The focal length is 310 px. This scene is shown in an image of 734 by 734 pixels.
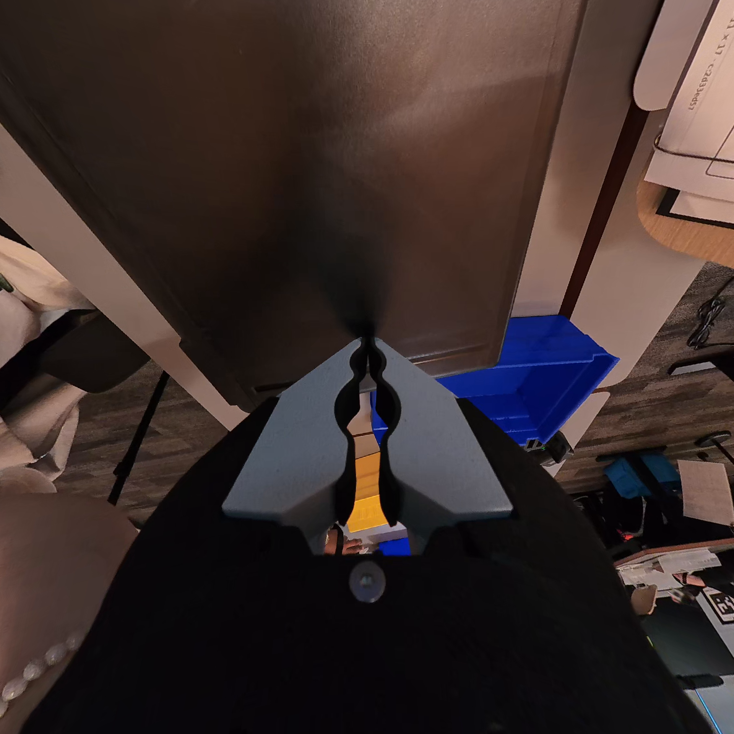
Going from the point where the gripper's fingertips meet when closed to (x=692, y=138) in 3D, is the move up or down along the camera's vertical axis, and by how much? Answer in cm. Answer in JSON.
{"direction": "up", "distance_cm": 12.6}

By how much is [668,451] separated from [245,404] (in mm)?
3901

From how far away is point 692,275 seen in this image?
16.54 inches

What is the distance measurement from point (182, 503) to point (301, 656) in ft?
0.128

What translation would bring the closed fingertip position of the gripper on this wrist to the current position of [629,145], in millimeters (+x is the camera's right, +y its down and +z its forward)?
(251, -197, 142)

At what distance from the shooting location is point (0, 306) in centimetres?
36.9

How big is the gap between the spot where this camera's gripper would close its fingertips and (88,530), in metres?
0.303

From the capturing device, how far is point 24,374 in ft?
1.713

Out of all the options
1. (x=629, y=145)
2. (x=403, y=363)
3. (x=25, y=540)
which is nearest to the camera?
(x=403, y=363)

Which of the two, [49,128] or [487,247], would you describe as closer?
[49,128]

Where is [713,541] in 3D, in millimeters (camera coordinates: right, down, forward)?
(2418, 1222, 2151)

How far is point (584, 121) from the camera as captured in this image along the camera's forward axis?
0.906ft

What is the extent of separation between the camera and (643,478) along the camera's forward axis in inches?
100.63

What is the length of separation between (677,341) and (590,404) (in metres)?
1.560

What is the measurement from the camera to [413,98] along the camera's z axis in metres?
0.088

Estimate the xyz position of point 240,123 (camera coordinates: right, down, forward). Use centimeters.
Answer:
(-3.6, -6.9, 8.8)

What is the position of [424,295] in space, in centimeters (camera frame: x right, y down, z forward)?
(2.6, -3.2, 13.9)

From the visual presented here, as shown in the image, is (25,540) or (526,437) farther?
(526,437)

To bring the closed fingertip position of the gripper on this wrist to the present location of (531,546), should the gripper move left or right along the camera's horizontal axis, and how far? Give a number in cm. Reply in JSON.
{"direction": "right", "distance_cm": 3.1}

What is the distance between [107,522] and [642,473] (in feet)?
11.459

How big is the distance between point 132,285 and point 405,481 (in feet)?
1.340

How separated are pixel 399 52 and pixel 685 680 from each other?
24.848 feet

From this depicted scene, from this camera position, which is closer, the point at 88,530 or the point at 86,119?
the point at 86,119

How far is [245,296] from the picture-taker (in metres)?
0.129

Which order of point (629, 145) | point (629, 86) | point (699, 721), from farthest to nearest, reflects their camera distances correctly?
1. point (629, 145)
2. point (629, 86)
3. point (699, 721)

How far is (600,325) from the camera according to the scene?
18.68 inches

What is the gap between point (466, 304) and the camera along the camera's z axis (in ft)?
0.478
